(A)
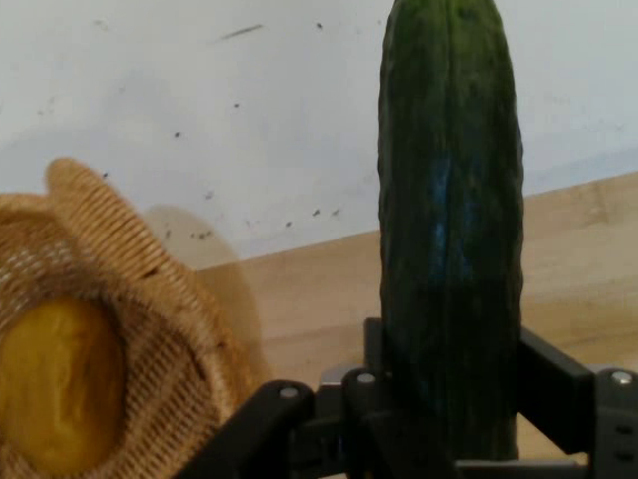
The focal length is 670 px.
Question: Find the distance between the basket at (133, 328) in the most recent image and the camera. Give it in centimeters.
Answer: 37.8 centimeters

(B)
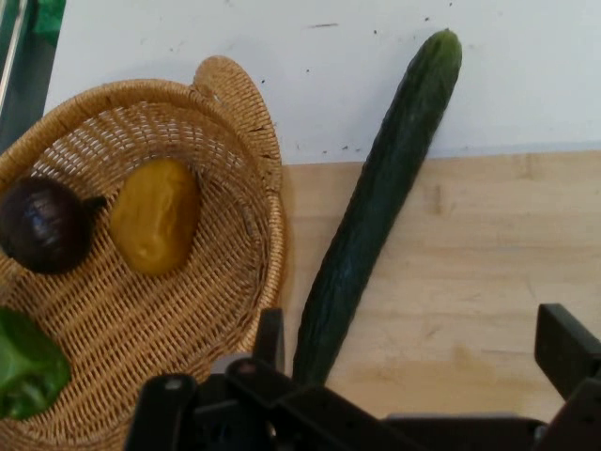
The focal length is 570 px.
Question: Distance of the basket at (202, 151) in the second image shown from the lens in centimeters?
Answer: 48.1 centimeters

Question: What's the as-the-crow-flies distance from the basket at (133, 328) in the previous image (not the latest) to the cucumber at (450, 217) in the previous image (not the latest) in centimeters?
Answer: 27.3 centimeters

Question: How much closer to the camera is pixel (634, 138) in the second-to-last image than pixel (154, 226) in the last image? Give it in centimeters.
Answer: 10.9 centimeters

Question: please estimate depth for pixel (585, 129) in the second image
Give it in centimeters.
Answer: 42.2 centimeters

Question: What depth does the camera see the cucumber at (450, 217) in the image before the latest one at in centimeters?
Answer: 14.5 centimeters

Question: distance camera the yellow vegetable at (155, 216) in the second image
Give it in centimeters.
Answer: 42.8 centimeters

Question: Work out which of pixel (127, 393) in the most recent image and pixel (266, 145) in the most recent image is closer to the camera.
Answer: pixel (266, 145) in the most recent image

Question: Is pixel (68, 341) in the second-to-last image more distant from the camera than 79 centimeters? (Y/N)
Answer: N

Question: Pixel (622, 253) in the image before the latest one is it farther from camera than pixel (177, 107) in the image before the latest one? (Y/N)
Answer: N

